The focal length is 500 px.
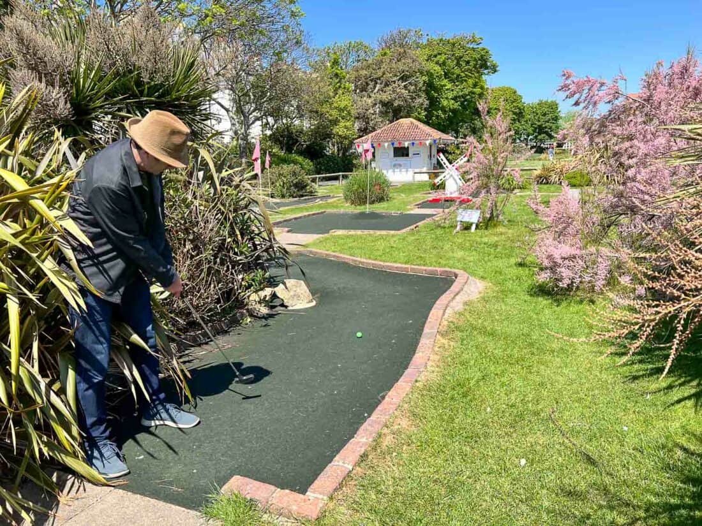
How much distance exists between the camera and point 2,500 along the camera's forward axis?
8.63 ft

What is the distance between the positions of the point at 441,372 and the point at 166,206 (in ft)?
9.97

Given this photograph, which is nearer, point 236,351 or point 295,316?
point 236,351

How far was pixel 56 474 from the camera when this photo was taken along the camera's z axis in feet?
9.45

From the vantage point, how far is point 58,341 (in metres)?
2.95

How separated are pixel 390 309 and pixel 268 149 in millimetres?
25992

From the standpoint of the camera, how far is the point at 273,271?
809cm

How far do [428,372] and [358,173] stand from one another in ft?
50.0

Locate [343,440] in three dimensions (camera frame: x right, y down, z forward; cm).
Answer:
(-5, 118, 335)

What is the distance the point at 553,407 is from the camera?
371 centimetres

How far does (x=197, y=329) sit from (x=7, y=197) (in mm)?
2976

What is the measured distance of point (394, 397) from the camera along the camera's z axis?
12.6ft

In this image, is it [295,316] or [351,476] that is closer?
[351,476]

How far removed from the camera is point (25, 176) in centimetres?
318

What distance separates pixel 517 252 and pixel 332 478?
674 cm

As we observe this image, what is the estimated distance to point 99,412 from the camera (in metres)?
2.97

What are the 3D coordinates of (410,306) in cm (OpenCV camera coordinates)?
(73, 54, 625)

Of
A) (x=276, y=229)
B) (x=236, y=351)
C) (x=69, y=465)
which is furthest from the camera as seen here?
(x=276, y=229)

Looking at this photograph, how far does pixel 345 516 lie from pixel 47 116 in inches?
140

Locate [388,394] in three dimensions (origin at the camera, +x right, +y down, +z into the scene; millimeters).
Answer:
(288, 1019, 3879)

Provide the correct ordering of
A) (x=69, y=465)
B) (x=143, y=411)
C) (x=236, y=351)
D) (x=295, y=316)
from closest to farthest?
(x=69, y=465) < (x=143, y=411) < (x=236, y=351) < (x=295, y=316)

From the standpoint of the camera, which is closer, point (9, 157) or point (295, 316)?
point (9, 157)

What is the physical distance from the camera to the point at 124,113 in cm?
439
